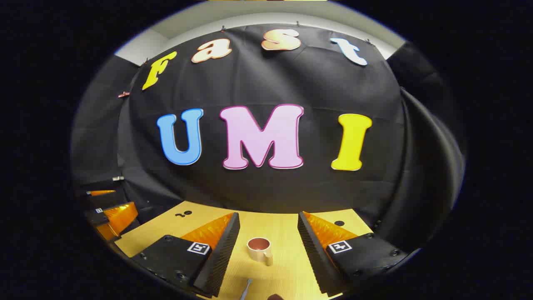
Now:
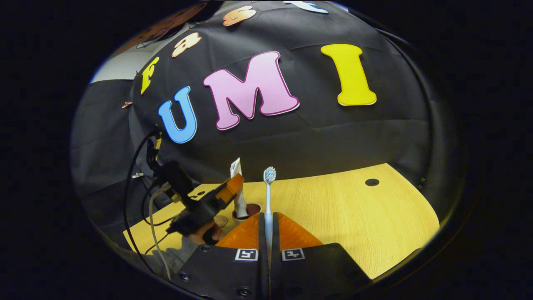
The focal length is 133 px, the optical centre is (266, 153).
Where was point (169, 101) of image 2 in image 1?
[173, 116]
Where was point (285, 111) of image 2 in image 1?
[289, 167]
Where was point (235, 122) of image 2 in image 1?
[242, 165]
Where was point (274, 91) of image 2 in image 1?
[286, 149]
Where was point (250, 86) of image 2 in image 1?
[266, 136]
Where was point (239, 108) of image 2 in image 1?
[250, 154]
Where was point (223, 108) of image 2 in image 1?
[234, 149]
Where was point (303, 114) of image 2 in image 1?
[301, 170]
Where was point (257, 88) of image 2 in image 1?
[272, 141]
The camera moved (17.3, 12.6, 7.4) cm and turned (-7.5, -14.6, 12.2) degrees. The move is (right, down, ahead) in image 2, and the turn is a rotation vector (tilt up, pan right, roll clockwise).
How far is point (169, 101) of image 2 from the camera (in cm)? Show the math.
Match in image 1: (173, 116)
Lens distortion: too large to triangulate
Estimated depth ≈ 54.7 cm
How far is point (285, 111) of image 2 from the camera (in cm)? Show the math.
Match in image 1: (289, 167)
Lens distortion: too large to triangulate
Estimated depth ≈ 46.2 cm
